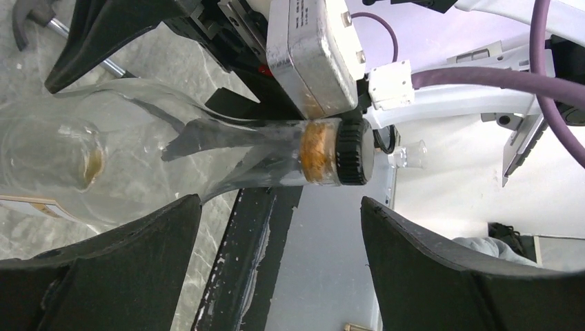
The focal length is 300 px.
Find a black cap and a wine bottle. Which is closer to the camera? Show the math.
Black cap: at (353, 152), depth ≈ 12.2 cm
Wine bottle: at (228, 147), depth ≈ 15.6 cm
Depths: 12.2 < 15.6
Closer: black cap
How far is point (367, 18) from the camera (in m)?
0.611
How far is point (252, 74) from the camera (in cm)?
18.4
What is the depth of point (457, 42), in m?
0.606
